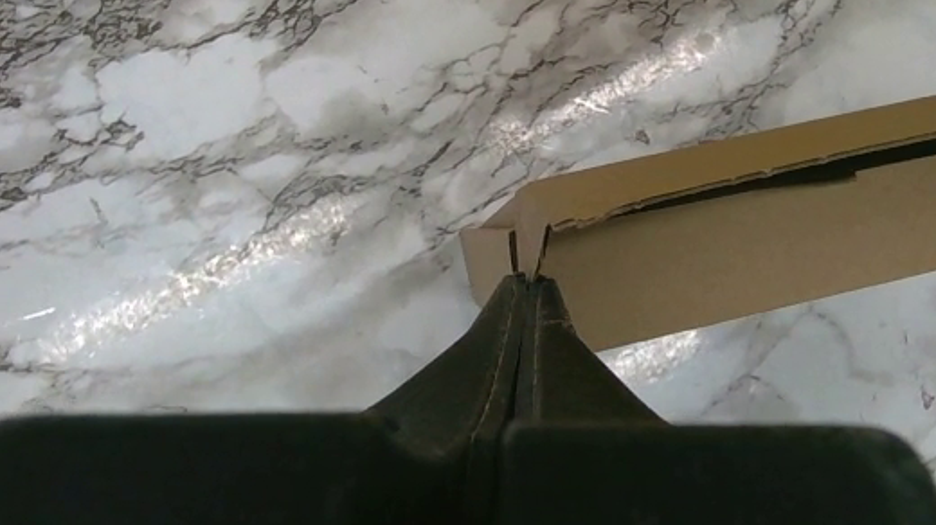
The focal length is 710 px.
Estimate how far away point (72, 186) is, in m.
0.255
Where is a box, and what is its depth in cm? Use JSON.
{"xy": [704, 234], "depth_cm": 16.9}
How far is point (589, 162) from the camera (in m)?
0.297
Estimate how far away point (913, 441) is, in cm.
32.5
